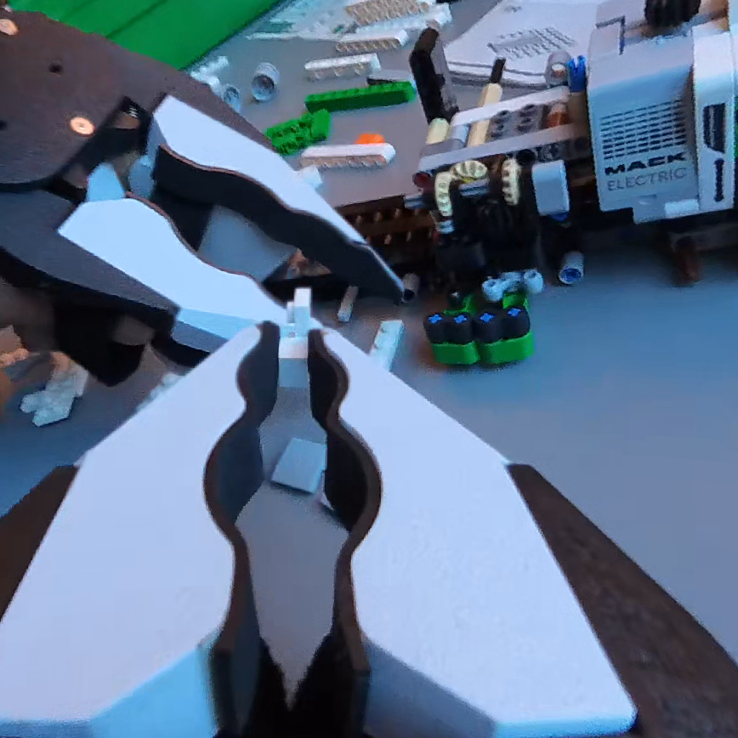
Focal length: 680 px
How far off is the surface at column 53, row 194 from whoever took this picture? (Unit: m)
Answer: approx. 0.191 meters
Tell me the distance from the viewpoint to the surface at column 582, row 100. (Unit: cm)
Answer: approx. 20.8 centimeters
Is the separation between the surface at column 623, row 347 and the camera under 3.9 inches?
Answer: no
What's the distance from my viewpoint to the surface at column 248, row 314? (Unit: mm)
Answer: approx. 202 millimeters
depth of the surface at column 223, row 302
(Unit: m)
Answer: approx. 0.200 meters
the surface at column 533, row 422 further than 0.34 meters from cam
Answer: no
